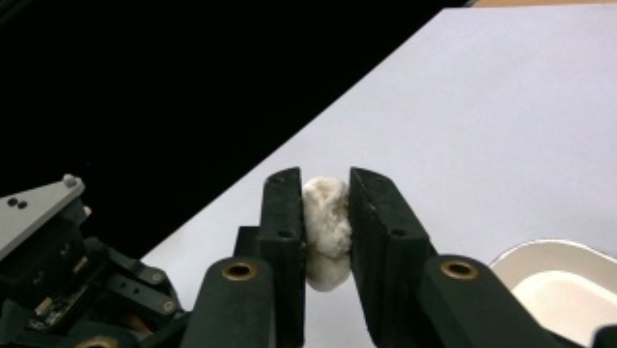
Q: Could you check which is nearer to the camera, the point at (x=472, y=277) or the point at (x=550, y=271)?
A: point at (x=472, y=277)
Q: What's the distance from my viewpoint to the point at (x=484, y=4) (centimetres)?
A: 54.7
Q: between the point at (x=441, y=60) and the point at (x=10, y=331) which is further from camera
A: point at (x=441, y=60)
Q: From the camera, how far is the point at (x=264, y=310) (centimetres)?
A: 6.0
Q: What depth would a depth sensor at the camera report for the point at (x=352, y=294) (centimetres)?
A: 28.9
